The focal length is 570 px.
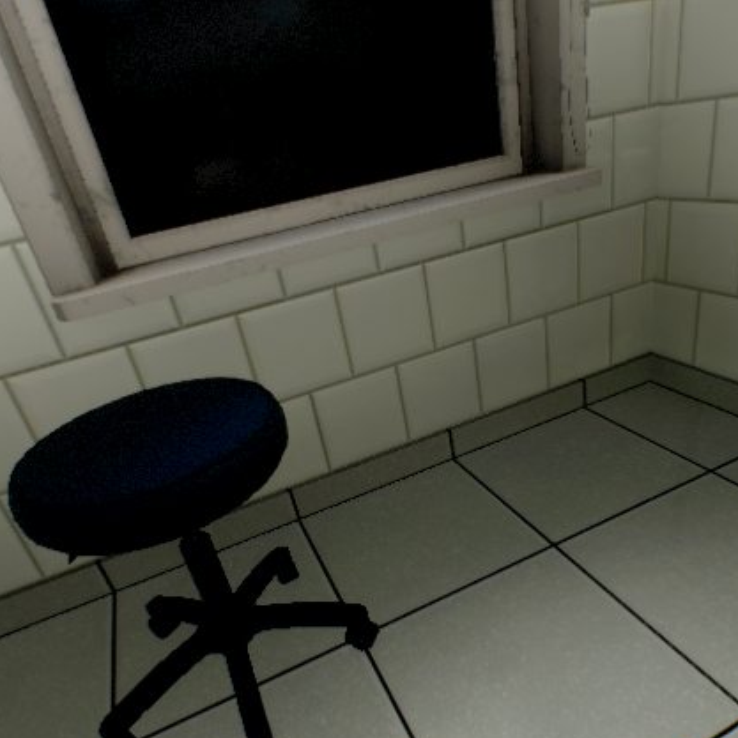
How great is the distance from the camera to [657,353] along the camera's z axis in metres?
1.89

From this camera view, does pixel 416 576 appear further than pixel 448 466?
No

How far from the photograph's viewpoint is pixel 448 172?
1584mm

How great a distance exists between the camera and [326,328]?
4.80 feet

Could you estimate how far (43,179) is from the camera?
3.75 ft

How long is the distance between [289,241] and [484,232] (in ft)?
1.78

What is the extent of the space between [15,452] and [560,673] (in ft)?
4.04

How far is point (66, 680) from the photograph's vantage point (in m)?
1.19

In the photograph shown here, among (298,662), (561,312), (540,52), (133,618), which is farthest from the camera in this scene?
(561,312)

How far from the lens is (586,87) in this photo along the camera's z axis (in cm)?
146

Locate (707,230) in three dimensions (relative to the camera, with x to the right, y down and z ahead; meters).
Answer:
(0.96, -0.38, 1.61)

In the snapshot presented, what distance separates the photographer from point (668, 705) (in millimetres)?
887

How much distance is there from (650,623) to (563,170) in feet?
3.78

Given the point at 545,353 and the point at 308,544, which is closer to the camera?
the point at 308,544

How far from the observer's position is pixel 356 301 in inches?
58.0

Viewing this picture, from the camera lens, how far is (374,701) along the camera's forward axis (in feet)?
3.28

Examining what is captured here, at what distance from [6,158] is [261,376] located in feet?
2.14

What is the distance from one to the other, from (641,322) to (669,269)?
0.62ft

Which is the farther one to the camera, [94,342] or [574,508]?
[574,508]

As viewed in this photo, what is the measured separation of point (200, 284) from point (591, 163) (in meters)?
1.12

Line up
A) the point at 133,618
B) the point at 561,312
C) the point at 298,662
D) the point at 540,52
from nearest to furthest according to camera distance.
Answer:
1. the point at 298,662
2. the point at 133,618
3. the point at 540,52
4. the point at 561,312

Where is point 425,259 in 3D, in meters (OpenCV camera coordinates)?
(0.15, -0.28, 1.51)

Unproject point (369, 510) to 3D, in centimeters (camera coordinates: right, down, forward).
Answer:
(0, 40, 155)
